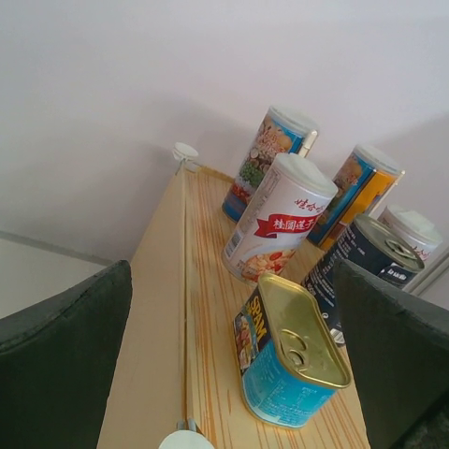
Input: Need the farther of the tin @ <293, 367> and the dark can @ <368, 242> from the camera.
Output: the dark can
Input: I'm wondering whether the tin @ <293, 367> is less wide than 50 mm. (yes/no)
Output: no
